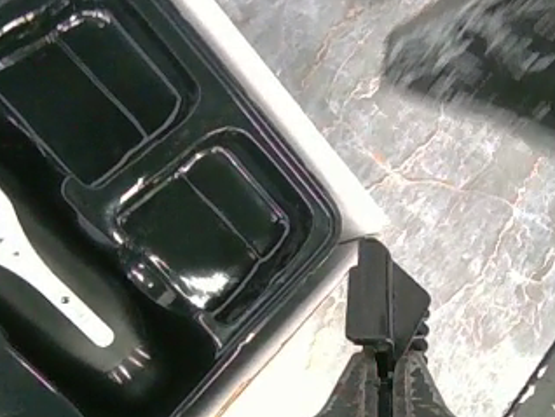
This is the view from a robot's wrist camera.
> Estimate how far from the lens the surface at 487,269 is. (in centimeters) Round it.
36 centimeters
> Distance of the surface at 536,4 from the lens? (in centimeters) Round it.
12 centimeters
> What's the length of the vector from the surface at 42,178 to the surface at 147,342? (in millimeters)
63 millimeters
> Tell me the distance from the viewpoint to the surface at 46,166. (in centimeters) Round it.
23 centimeters
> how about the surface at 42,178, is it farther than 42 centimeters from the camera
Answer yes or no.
no
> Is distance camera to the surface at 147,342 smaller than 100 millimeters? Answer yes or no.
no
